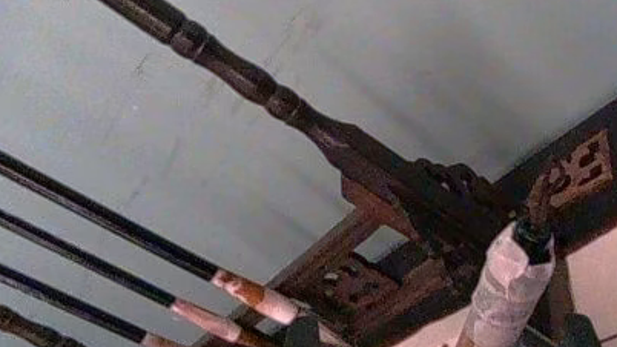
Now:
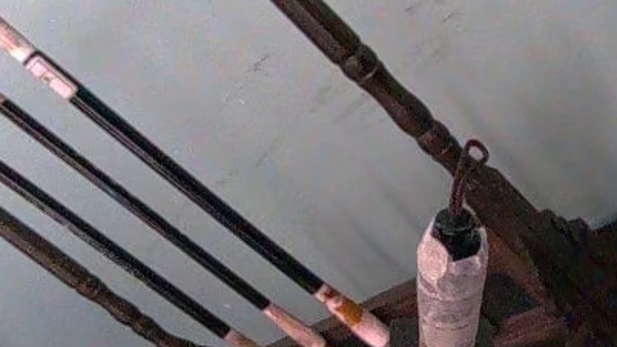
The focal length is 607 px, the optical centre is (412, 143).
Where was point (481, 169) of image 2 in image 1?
[335, 126]
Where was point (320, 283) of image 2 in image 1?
[215, 269]
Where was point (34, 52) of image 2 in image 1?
out of view
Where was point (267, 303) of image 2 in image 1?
[173, 299]
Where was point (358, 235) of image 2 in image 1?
[281, 223]
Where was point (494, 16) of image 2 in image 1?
out of view
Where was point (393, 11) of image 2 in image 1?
out of view
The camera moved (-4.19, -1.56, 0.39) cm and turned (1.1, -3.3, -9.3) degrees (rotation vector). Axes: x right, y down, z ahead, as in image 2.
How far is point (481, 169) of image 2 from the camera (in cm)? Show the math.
Same point in image 1: (335, 126)
Lens distortion: small
With the camera's turn undone = (335, 126) rotated by (-1.1, 3.3, 9.3) degrees = (373, 128)
Parallax in x = 373 - 481 = -108 px
Pixels from centre = 373 - 412 = -39 px
Depth = (focal length · move right - pixels from centre · move ahead) / parallax = (607 · (-4.19) - (-39) · 0.39) / (-108) = (-2543.33 - (-15.21)) / (-108) = -2528.12 / (-108) = 23.4 cm
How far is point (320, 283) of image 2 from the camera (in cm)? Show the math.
Same point in image 1: (215, 269)
Lens distortion: small
With the camera's turn undone = (215, 269) rotated by (-1.1, 3.3, 9.3) degrees = (234, 249)
Parallax in x = 234 - 320 = -86 px
Pixels from centre = 234 - 412 = -178 px
Depth = (focal length · move right - pixels from centre · move ahead) / parallax = (607 · (-4.19) - (-178) · 0.39) / (-86) = (-2543.33 - (-69.42)) / (-86) = -2473.91 / (-86) = 28.8 cm
